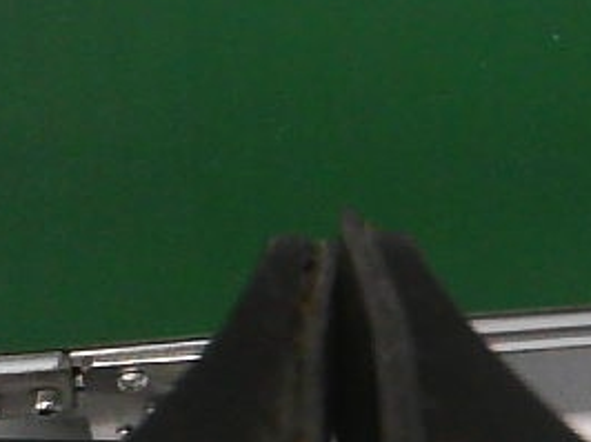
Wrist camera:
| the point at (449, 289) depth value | 297 millimetres. |
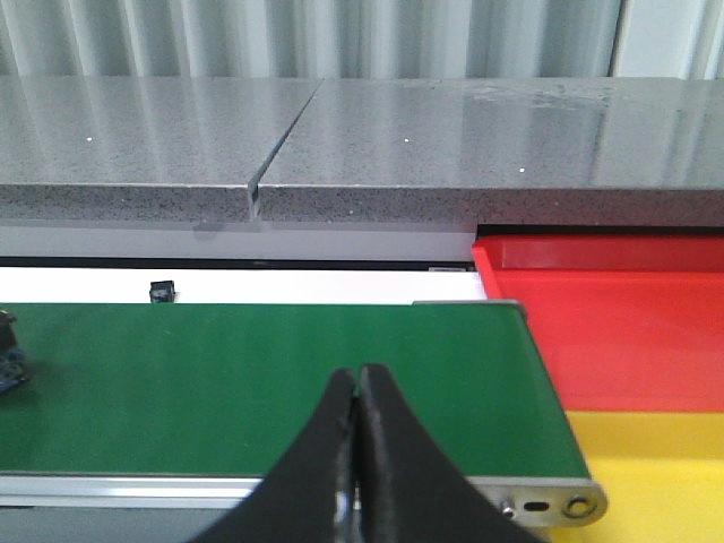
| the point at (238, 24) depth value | 1068 millimetres. |
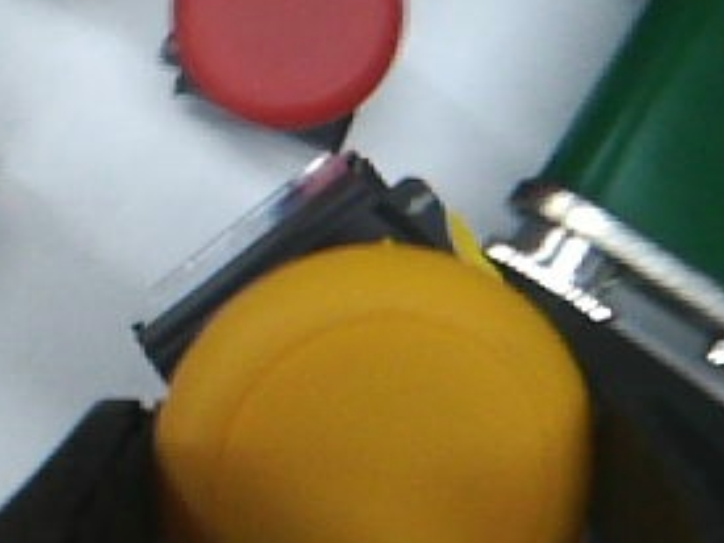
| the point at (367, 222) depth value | 174 millimetres. |
